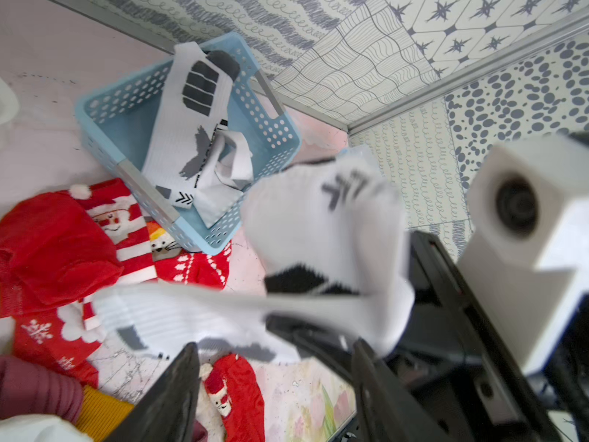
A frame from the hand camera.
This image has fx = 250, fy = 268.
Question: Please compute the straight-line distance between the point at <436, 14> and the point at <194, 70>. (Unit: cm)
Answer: About 45.0 cm.

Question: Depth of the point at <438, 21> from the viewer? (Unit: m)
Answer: About 0.479 m.

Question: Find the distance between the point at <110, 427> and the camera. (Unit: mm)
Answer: About 264 mm.

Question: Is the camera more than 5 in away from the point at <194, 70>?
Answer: Yes.

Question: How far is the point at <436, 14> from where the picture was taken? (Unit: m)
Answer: About 0.462 m.

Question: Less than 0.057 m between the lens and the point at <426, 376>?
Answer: No.

